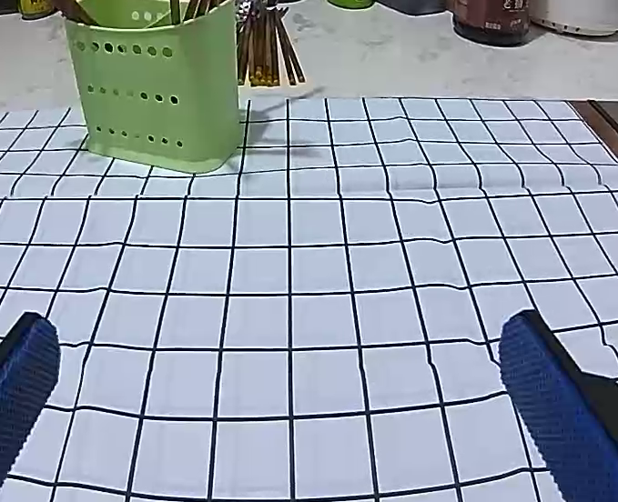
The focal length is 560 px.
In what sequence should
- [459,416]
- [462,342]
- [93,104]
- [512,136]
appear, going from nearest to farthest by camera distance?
[459,416]
[462,342]
[93,104]
[512,136]

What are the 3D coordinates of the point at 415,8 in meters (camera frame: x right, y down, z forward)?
(0.169, -0.368, 0.796)

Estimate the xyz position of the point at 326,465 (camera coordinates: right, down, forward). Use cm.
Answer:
(1.0, 10.8, 26.8)

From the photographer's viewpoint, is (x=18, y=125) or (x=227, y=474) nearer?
(x=227, y=474)

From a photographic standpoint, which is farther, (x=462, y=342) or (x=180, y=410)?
(x=462, y=342)

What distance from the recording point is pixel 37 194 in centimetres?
43.1

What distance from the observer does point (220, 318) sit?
1.125 ft

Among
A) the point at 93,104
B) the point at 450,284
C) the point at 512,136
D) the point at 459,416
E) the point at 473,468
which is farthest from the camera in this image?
the point at 512,136

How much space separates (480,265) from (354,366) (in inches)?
4.87

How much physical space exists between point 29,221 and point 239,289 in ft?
0.610

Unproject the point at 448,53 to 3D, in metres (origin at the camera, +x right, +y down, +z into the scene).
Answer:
(0.184, -0.252, 0.681)

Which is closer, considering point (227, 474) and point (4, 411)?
point (4, 411)

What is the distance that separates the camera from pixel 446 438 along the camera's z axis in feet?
0.907

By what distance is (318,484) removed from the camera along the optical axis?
26.0 cm

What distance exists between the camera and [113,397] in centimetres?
29.3

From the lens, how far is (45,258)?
0.379 m

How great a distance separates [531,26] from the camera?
780 millimetres

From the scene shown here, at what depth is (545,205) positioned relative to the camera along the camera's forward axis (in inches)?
16.87

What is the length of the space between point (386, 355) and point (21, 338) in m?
0.247

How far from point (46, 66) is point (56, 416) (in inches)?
21.63

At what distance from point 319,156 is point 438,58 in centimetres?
28.5

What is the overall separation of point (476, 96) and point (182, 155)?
1.084ft

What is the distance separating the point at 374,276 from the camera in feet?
1.217
